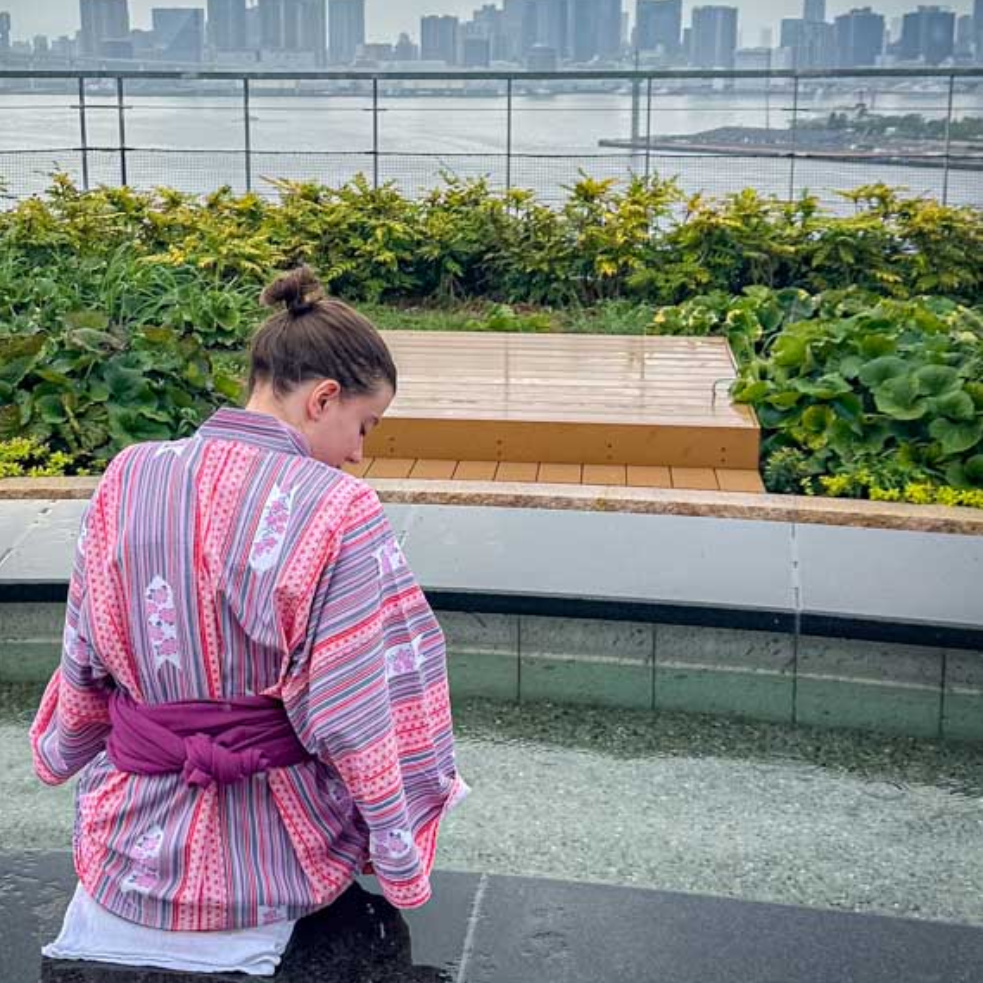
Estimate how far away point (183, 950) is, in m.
1.907
